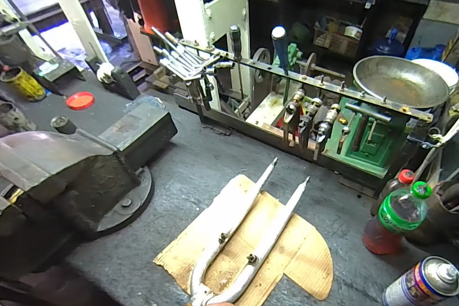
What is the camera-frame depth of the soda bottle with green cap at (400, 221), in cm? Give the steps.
Edges: (428, 185), (367, 249)
Physical span parallel to the image plane ≈ 19.6 cm
Span in pixels = √((428 − 367)² + (249 − 185)²) = 88 px
Focal length ≈ 260 px
Distance = focal length × physical span / span in pixels = 260 × 19.6 / 88 = 57.9 cm
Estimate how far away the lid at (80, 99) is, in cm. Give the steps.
Edges: (67, 106), (93, 96)
Physical span parallel to the image plane ≈ 11.2 cm
Span in pixels = √((93 − 67)² + (106 − 96)²) = 28 px
Distance = focal length × physical span / span in pixels = 260 × 11.2 / 28 = 104.0 cm
